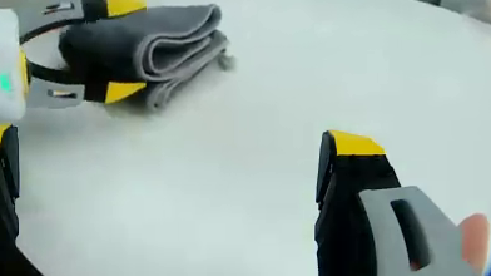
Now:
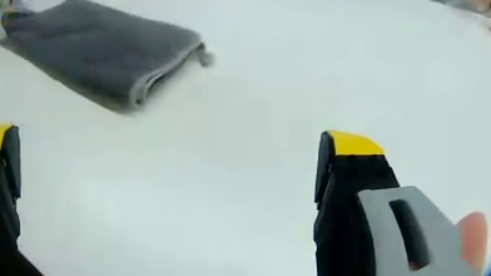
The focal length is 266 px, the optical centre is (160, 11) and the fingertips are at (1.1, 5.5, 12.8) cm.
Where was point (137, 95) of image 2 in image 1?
[155, 99]
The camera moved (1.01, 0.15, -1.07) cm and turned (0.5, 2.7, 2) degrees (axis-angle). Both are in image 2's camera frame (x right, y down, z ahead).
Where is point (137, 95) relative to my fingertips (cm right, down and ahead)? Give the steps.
Match in image 1: (155, 99)
Lens distortion: small
Without the rotation = (155, 99) rotated by (-0.5, -2.7, -2) degrees = (146, 102)
Parallax in x = 146 - 137 = 9 px, too small to triangulate
Depth ≈ 27.7 cm
Right of the camera ≈ -2.6 cm
Down from the camera ≈ 9.1 cm
From the fingertips = (right, down, depth) - fingertips = (-2.6, 9.1, 27.7) - (1.1, 5.5, 12.8) = (-3.7, 3.6, 14.9) cm
Would the fingertips close on that exact spot? no
